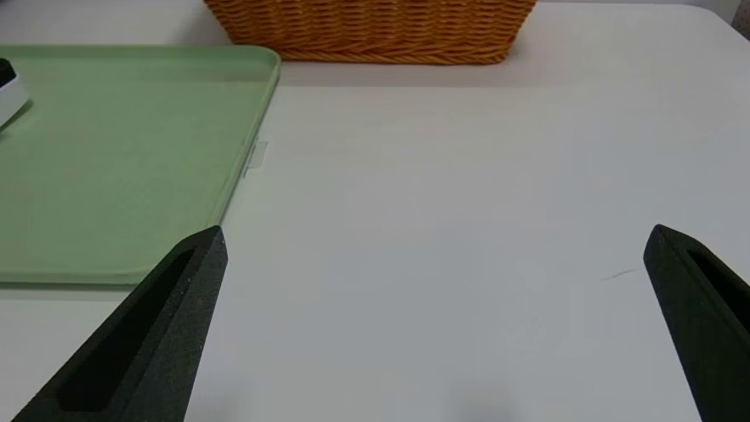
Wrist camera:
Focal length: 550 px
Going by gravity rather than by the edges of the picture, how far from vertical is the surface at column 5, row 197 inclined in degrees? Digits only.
90
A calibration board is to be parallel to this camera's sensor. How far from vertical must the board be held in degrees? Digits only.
37
